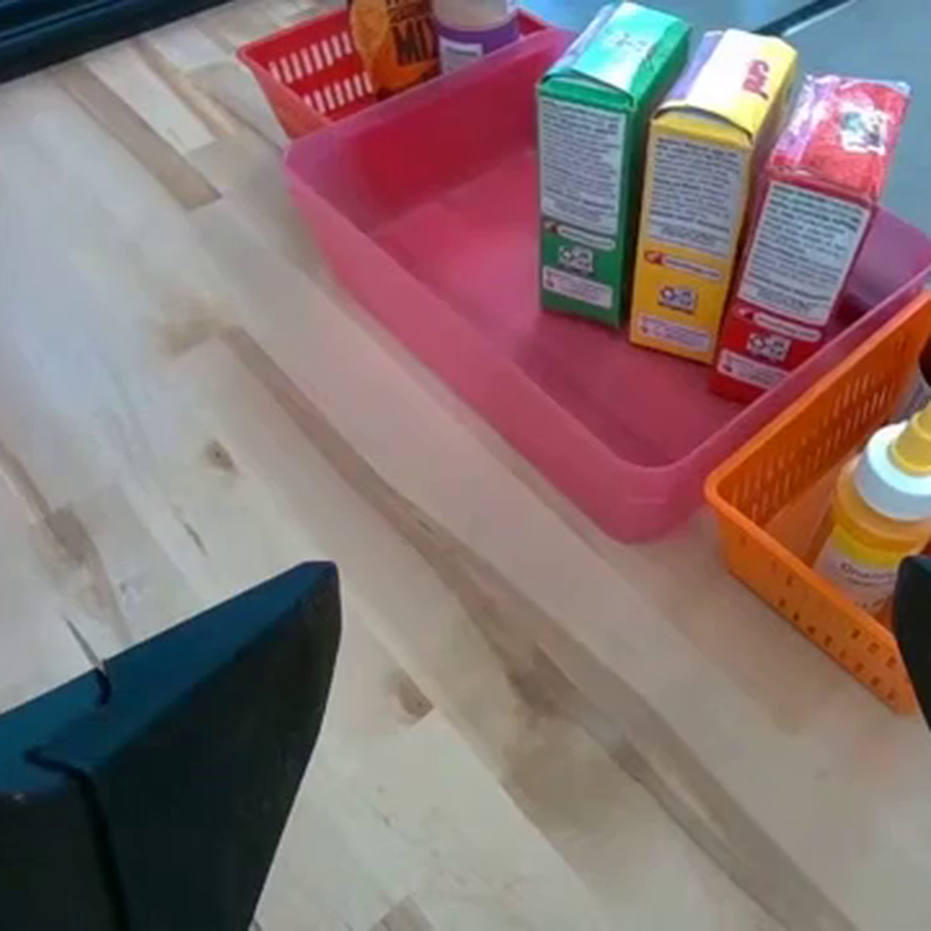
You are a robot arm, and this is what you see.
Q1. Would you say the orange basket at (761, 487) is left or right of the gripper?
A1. right

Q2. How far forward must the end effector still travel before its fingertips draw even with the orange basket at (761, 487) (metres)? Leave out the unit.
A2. 0.205

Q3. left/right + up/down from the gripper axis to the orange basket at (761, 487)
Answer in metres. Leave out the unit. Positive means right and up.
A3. [0.067, -0.067]

